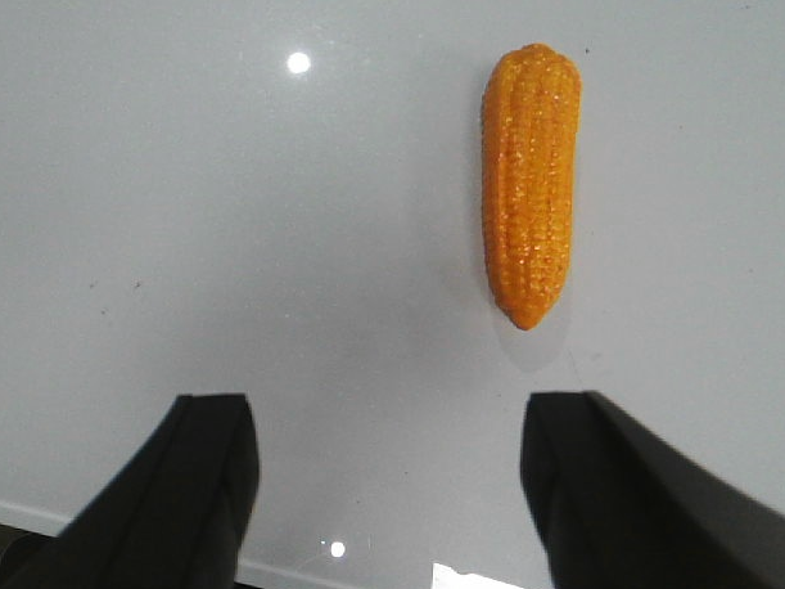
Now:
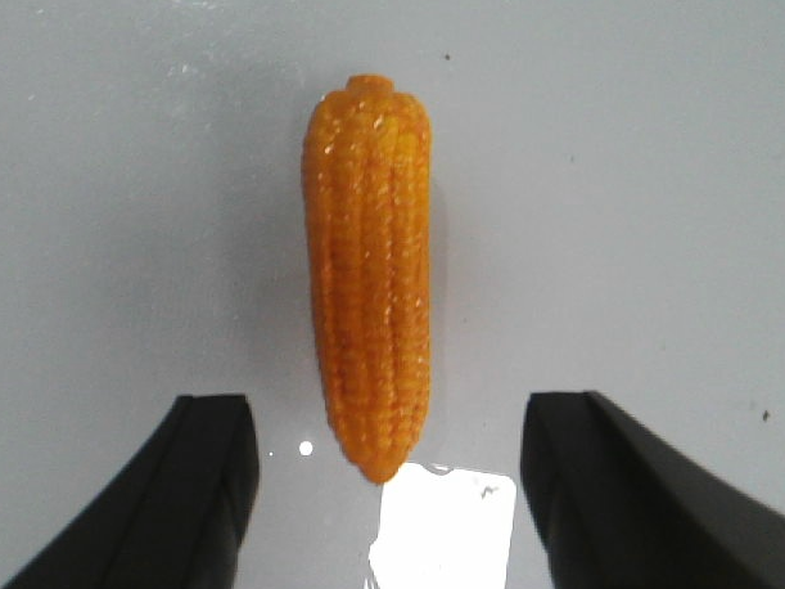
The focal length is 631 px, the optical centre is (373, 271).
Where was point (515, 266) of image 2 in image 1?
[633, 198]
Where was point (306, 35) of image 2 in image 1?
[485, 31]
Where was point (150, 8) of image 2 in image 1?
[380, 8]
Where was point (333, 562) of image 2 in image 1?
[479, 400]
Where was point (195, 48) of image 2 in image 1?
[408, 34]
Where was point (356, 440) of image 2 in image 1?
[515, 283]
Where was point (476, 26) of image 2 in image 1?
[609, 32]
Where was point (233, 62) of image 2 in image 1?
[432, 44]
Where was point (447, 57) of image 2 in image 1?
[587, 51]
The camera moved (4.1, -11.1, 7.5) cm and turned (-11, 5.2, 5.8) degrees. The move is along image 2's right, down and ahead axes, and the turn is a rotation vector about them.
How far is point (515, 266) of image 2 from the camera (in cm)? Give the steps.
In image 1: (633, 198)
Lens distortion: small
Without the rotation = (633, 198) rotated by (11, -5.2, -5.8) degrees = (563, 52)
Shift in y = 52 - 266 = -214 px
Pixels from centre = 52 - 271 = -219 px
Depth = (focal length · move down - pixels from centre · move ahead) / shift = (631 · (-11.1) - (-219) · 7.5) / (-214) = (-7004.1 - (-1642.5)) / (-214) = -5361.6 / (-214) = 25.1 cm
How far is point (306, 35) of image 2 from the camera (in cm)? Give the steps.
In image 1: (485, 31)
Lens distortion: small
Without the rotation = (485, 31) rotated by (11, -5.2, -5.8) degrees = (401, -125)
Shift in y = -125 - 35 = -160 px
Pixels from centre = -125 - 271 = -396 px
Depth = (focal length · move down - pixels from centre · move ahead) / shift = (631 · (-11.1) - (-396) · 7.5) / (-160) = (-7004.1 - (-2970)) / (-160) = -4034.1 / (-160) = 25.2 cm
